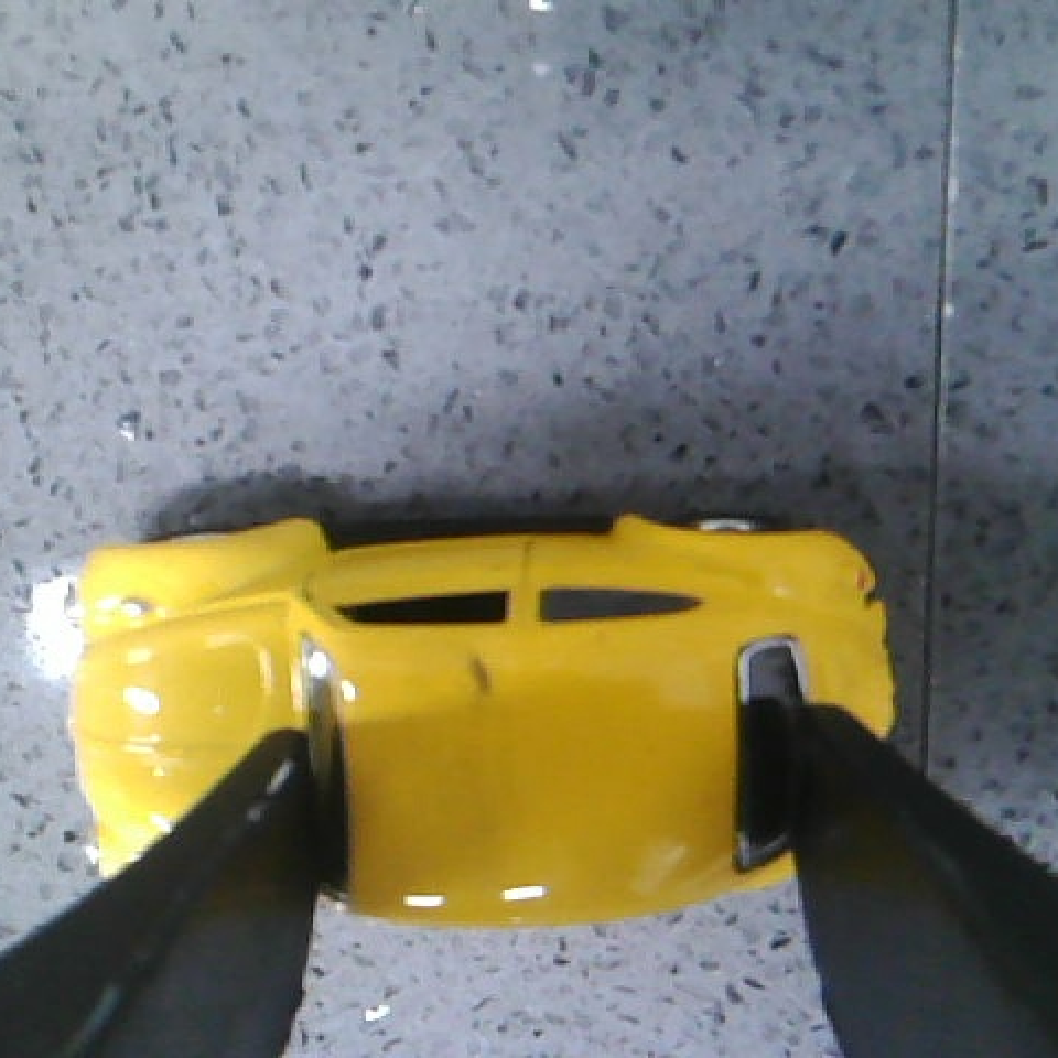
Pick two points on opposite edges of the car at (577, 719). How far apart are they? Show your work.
Physical span ≈ 10.1 cm
Edge pixels: (71, 726), (893, 715)
Apparent span = √((893 − 71)² + (726 − 715)²) = 822 px
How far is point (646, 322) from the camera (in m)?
0.15
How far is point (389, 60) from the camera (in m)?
0.14
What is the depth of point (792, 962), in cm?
16.0
